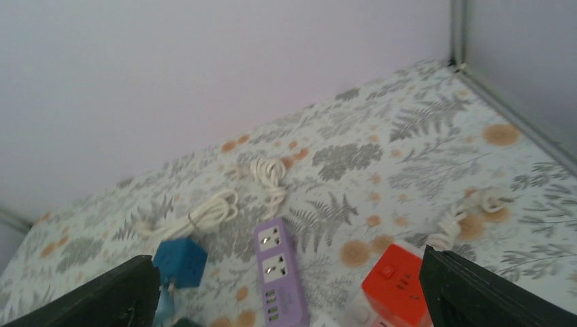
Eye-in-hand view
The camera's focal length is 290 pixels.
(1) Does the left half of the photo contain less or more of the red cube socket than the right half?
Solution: less
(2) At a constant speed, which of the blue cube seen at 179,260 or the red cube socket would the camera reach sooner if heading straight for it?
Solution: the red cube socket
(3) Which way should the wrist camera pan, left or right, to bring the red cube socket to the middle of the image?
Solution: right
